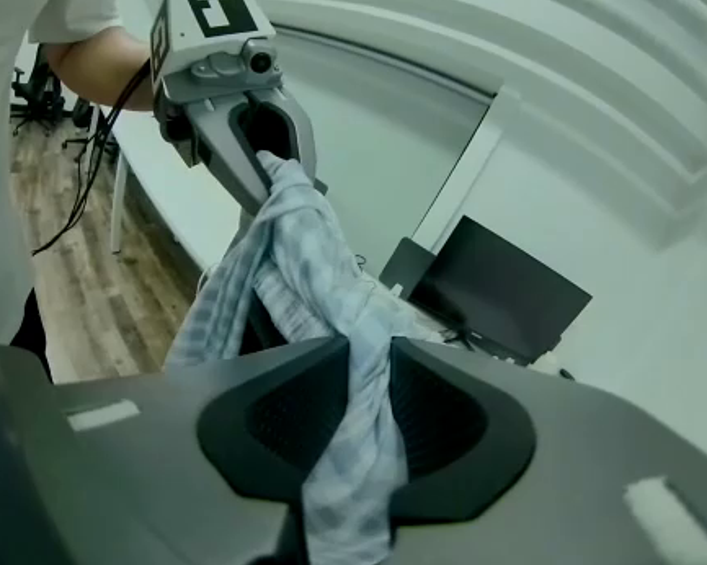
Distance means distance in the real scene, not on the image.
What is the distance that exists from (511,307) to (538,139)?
0.693 m

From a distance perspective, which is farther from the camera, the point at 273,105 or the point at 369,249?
the point at 369,249

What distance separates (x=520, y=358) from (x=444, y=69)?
1.397m

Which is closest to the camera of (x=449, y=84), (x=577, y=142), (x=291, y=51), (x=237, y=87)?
(x=237, y=87)

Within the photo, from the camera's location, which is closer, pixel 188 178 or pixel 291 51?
pixel 188 178

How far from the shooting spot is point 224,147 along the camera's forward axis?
136mm

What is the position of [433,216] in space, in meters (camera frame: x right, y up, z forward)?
(0.341, 0.274, 0.986)

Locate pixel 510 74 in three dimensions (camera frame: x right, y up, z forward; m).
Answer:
(0.660, 0.842, 0.673)

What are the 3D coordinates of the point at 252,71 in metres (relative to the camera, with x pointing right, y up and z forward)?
(-0.082, 0.153, 0.137)

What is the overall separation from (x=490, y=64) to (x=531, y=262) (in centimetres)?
85.7

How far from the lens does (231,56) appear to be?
0.123m

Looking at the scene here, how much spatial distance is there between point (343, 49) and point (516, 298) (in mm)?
1621

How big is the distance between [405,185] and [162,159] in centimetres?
128.9

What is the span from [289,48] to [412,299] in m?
1.823

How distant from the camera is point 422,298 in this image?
2.877 ft

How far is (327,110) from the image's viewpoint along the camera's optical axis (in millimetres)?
1248

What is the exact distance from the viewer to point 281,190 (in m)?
0.139

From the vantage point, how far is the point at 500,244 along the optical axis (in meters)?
0.709

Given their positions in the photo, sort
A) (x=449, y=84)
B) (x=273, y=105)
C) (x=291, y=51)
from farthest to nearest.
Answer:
(x=291, y=51)
(x=449, y=84)
(x=273, y=105)

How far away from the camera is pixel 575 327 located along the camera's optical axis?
0.890 m

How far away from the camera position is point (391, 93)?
3.496 ft

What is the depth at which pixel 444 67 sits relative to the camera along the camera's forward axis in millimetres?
850
